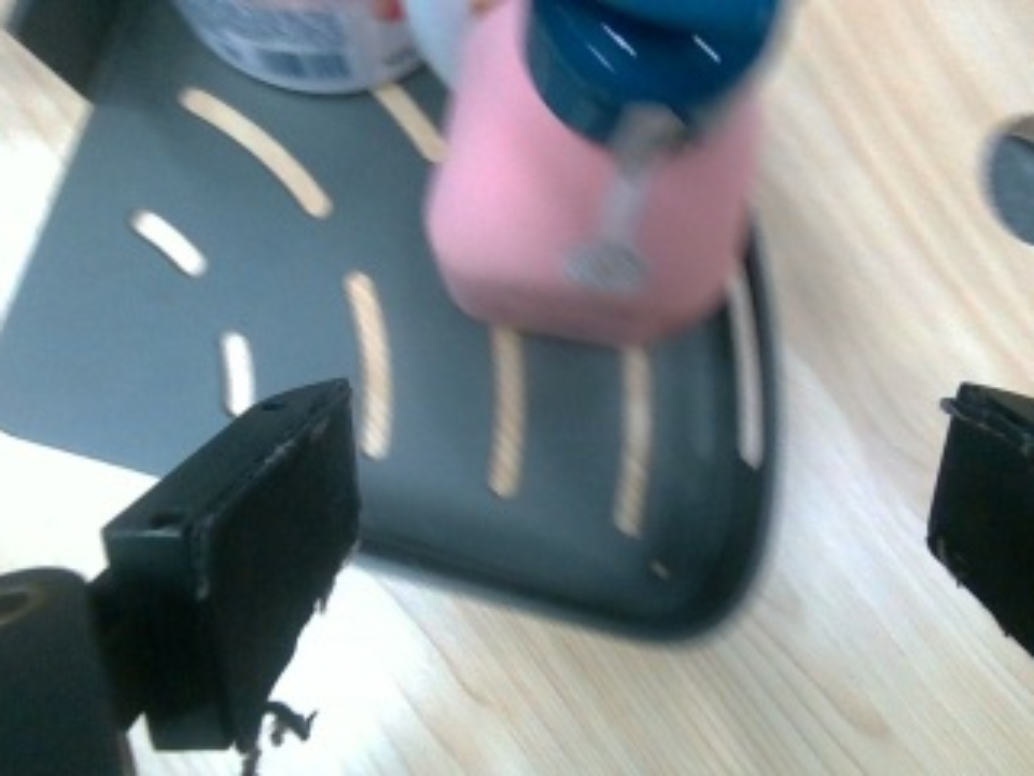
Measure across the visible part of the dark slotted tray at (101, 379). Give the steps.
Physical size ≈ 22.1 cm
Opposite edges: (55, 206), (771, 459)
Size in pixels = √((771 − 55)² + (459 − 206)²) = 759 px
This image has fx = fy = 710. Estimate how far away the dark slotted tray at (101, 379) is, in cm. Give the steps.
Depth = focal length × physical size / size in pixels = 710 × 22.1 / 759 = 20.7 cm
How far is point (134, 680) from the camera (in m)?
0.062
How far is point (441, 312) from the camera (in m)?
0.218
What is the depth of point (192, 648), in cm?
6.2
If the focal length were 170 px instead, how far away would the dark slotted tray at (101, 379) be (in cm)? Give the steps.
Depth = focal length × physical size / size in pixels = 170 × 22.1 / 759 = 4.9 cm
